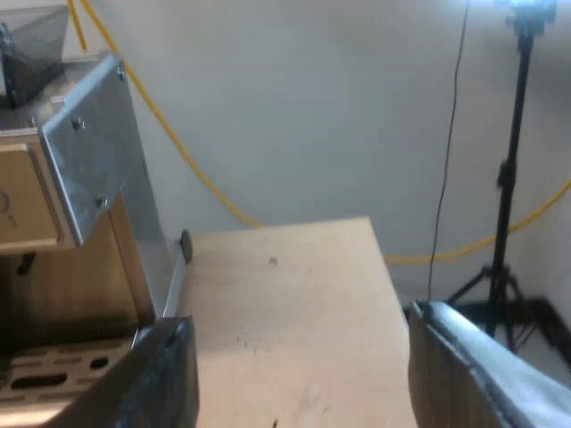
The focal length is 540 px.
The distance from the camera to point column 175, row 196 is 136.0 cm.
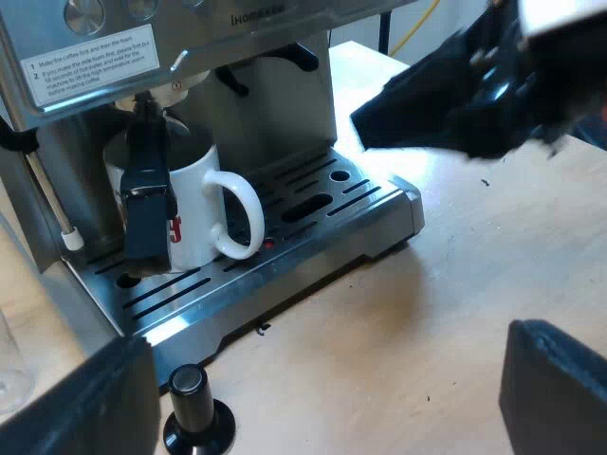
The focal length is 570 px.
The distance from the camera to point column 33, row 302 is 51.0 cm.
